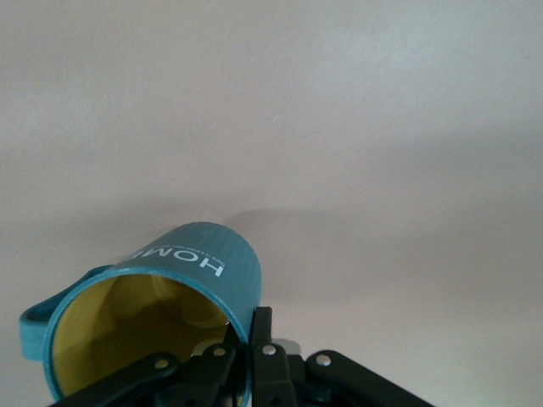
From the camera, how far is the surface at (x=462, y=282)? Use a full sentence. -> From the viewpoint of this photo, the surface at (x=462, y=282) is 281 millimeters away.
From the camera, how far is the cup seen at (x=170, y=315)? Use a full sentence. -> From the viewpoint of this photo, the cup seen at (x=170, y=315) is 219 millimeters away.
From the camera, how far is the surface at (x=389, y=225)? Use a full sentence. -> From the viewpoint of this photo, the surface at (x=389, y=225) is 269 millimeters away.
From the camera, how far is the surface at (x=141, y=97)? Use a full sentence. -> From the viewpoint of this photo, the surface at (x=141, y=97) is 242 millimeters away.
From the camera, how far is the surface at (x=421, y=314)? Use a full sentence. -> From the viewpoint of this photo, the surface at (x=421, y=314) is 285 millimeters away.
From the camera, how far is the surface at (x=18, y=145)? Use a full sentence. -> From the viewpoint of this photo, the surface at (x=18, y=145) is 246 millimeters away.
